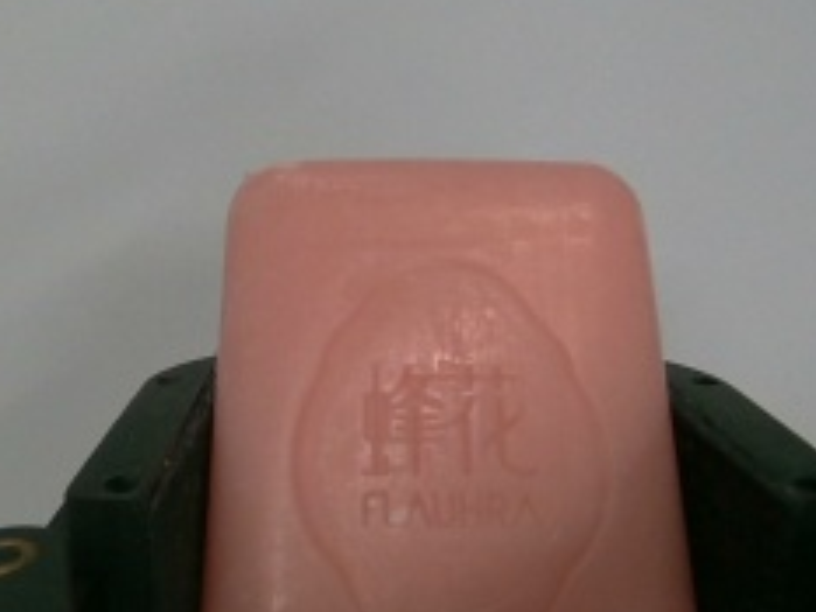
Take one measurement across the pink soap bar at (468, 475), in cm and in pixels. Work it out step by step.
Physical size: about 4.8 cm
Endpoints: (215, 475), (674, 475)
Size in the image = 674 - 215 = 459 px
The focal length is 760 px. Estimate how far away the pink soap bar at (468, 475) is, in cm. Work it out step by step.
Depth = focal length * physical size / size in the image = 760 * 4.8 / 459 = 7.9 cm
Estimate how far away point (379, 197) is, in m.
0.086
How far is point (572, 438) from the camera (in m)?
0.079
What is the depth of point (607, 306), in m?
0.083
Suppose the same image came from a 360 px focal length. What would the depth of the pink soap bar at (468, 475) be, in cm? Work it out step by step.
Depth = focal length * physical size / size in the image = 360 * 4.8 / 459 = 3.8 cm
